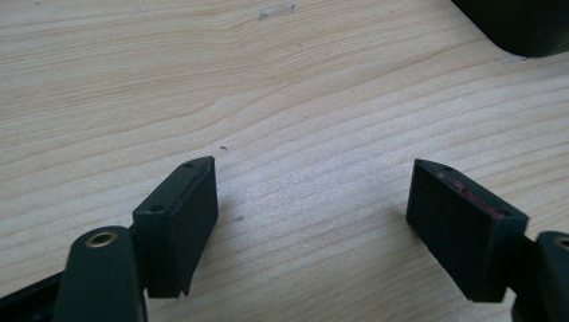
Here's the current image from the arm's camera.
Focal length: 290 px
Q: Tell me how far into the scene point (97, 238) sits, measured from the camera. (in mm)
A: 60 mm.
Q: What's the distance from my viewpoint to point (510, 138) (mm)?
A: 123 mm.
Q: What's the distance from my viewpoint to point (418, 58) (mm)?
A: 146 mm.
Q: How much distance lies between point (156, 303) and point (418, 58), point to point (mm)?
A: 154 mm.
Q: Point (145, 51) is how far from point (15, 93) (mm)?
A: 60 mm.
